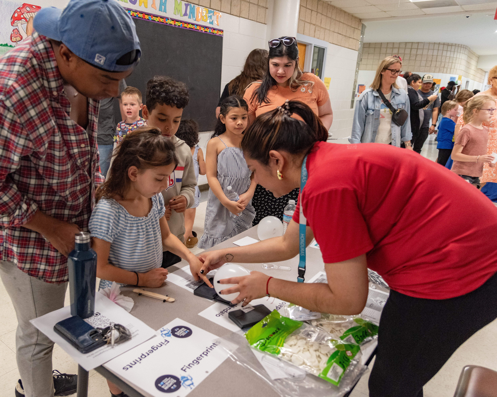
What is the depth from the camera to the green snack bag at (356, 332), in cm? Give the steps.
Opposite edges: (339, 337), (378, 327)
True span across the line of sight ≈ 11.8 cm
Apparent span = √((378 - 339)² + (337 - 327)²) = 40 px
Focal length ≈ 330 px
Distance from the camera = focal length · true span / apparent span = 330 · 11.8 / 40 = 97.4 cm
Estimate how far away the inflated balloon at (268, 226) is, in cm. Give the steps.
Opposite edges: (257, 228), (283, 228)
True span across the line of sight ≈ 12.8 cm
Apparent span = 283 - 257 = 26 px
Distance from the camera = focal length · true span / apparent span = 330 · 12.8 / 26 = 162.5 cm
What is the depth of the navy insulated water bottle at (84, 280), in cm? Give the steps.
Opposite edges: (81, 231), (81, 318)
True span across the line of sight ≈ 24.6 cm
Apparent span = 318 - 231 = 87 px
Distance from the camera = focal length · true span / apparent span = 330 · 24.6 / 87 = 93.3 cm
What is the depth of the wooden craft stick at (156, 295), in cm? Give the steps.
Opposite edges: (133, 289), (174, 301)
True span across the line of sight ≈ 14.3 cm
Apparent span = √((174 - 133)² + (301 - 289)²) = 43 px
Distance from the camera = focal length · true span / apparent span = 330 · 14.3 / 43 = 109.7 cm
